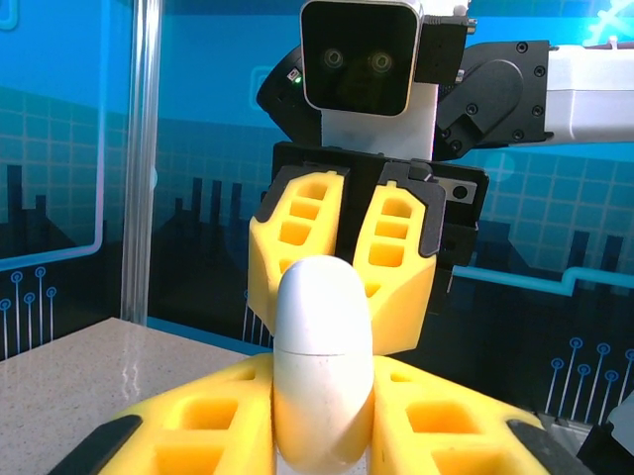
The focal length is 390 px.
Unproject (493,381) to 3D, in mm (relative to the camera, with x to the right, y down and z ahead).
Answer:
(288, 236, 623)

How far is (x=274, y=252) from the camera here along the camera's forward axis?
12.2cm

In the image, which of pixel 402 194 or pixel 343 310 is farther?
pixel 402 194

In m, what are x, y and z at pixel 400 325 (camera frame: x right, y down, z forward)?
(0.026, 0.027, 0.117)

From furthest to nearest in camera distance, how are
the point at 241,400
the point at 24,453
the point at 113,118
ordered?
the point at 113,118, the point at 24,453, the point at 241,400

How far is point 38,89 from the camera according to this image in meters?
0.576

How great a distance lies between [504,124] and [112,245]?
74.3 centimetres

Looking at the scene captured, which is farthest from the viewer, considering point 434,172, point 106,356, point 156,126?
point 156,126

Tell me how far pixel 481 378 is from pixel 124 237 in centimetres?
71.7

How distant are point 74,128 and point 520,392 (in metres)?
0.852

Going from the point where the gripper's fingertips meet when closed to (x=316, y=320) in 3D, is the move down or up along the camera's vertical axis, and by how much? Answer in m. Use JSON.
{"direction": "up", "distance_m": 0.018}

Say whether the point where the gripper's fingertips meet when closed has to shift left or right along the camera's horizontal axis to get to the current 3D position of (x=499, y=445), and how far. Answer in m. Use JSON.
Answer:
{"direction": "right", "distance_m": 0.027}

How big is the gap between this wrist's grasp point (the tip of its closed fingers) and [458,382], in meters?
0.632

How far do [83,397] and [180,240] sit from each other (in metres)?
0.337

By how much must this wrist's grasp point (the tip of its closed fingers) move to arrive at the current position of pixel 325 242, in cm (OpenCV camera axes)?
(0.2, -3.2, 3.7)

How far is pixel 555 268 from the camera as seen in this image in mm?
577

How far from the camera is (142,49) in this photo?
0.721 meters

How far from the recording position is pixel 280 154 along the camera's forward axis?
172 millimetres

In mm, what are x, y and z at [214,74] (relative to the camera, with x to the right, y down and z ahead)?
(-191, -302, 714)

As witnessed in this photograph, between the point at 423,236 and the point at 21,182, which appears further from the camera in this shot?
the point at 21,182

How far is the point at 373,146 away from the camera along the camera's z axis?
7.03 inches

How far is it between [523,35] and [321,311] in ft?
2.169

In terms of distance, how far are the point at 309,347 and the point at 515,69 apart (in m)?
0.209

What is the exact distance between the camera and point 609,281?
0.557m

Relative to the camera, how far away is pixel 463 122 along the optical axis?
0.718 ft

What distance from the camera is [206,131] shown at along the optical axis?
73.3cm

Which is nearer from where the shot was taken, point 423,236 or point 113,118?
point 423,236
